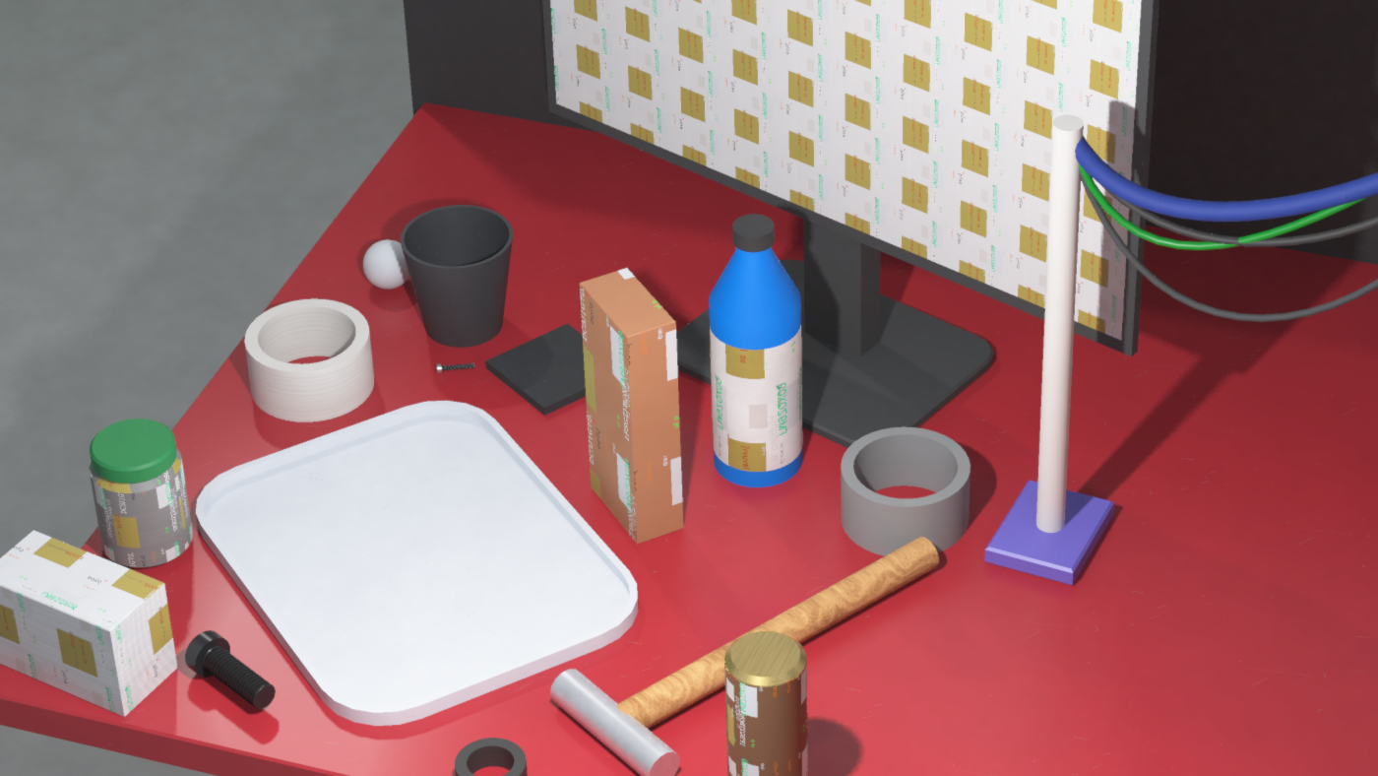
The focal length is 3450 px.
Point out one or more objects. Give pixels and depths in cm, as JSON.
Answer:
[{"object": "monitor", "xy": [882, 161], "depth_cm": 254.8}, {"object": "bolt", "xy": [227, 669], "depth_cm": 239.4}]

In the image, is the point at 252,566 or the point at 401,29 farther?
the point at 401,29

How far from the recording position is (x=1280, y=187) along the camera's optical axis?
2.774 meters

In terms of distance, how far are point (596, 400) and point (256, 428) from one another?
0.989 ft

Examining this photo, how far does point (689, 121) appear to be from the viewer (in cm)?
266.5

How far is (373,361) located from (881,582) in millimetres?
493

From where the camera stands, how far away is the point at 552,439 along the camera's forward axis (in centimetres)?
263.0

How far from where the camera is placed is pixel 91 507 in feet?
12.313

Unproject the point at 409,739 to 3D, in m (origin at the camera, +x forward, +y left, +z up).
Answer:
(2.365, 0.191, -0.241)

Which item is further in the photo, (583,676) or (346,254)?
(346,254)

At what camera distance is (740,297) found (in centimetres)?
248.5

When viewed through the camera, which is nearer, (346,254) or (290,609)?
(290,609)

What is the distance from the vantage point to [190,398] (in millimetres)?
3907

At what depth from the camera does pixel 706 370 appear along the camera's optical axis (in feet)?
8.786

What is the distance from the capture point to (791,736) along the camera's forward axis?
2.236 meters

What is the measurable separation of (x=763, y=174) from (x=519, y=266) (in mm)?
271

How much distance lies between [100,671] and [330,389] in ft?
1.165

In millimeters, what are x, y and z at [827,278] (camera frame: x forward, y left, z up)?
(2667, -107, 85)
